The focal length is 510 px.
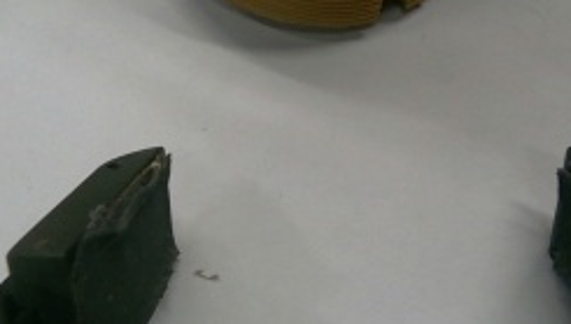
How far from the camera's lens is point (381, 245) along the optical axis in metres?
0.105

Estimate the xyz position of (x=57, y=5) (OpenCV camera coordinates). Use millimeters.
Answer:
(-66, -45, 150)

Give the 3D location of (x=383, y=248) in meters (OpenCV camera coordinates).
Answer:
(0.021, 0.018, 0.105)

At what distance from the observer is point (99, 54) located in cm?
13.8

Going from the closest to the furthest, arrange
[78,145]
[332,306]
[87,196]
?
1. [87,196]
2. [332,306]
3. [78,145]

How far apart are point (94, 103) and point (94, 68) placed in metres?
0.012

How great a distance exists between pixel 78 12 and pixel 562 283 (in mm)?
142

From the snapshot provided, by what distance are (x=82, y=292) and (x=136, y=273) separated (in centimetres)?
1.5

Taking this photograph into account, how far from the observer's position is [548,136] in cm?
11.6

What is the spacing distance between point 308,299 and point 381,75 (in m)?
0.060

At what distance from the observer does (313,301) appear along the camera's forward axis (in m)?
0.100

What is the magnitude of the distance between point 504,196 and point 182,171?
72 millimetres

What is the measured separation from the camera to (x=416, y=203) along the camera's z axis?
11.0 cm

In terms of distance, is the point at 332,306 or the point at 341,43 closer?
the point at 332,306

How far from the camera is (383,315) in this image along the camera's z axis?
9.8cm

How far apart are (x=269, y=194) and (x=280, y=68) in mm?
37

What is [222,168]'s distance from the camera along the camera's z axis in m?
0.117

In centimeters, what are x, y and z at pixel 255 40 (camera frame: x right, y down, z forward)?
(-0.8, -3.3, 13.8)

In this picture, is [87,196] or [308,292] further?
[308,292]

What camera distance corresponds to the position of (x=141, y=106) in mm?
128

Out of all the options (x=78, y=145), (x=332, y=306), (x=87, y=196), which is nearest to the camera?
(x=87, y=196)

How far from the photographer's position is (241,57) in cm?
13.5

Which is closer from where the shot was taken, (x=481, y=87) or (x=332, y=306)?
(x=332, y=306)
